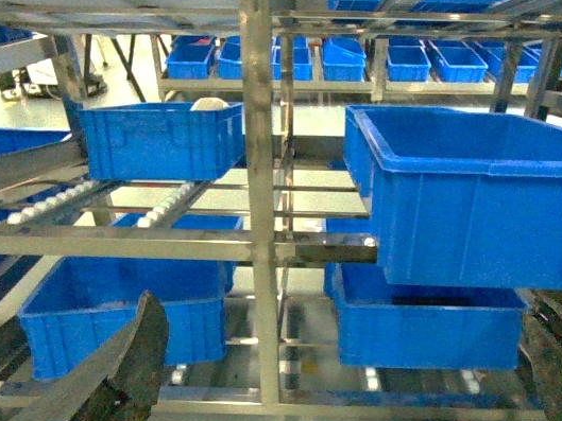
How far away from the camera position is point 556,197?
1.585 feet

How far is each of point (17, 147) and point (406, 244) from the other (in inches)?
57.11

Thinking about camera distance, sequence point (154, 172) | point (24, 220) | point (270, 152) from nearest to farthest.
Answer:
point (270, 152) < point (24, 220) < point (154, 172)

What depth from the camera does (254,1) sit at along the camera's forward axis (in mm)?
549

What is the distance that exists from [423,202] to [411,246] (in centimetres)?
6.1

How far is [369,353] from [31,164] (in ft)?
3.198

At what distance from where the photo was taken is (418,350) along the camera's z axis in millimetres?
961

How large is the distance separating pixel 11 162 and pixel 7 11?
37.7 cm

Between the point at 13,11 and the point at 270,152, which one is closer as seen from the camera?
the point at 270,152

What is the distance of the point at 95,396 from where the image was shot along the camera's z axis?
0.076 meters

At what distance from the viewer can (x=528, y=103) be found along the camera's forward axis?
123.6cm

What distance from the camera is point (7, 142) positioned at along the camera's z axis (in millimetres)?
1507

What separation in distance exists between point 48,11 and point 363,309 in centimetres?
84.9

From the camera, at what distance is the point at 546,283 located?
52.8cm

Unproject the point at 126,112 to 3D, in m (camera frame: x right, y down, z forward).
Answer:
(-0.335, -0.214, 0.968)

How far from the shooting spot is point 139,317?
0.092 metres

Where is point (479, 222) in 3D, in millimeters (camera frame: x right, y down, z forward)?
(241, 14, 505)

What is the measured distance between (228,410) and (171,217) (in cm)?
43.3

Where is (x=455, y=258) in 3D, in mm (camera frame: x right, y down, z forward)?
(220, 60, 526)

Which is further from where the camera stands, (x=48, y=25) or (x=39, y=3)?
(x=48, y=25)

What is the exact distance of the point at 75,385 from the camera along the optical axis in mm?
77

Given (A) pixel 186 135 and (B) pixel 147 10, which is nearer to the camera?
(B) pixel 147 10

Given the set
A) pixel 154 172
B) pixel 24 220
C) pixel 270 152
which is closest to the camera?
pixel 270 152
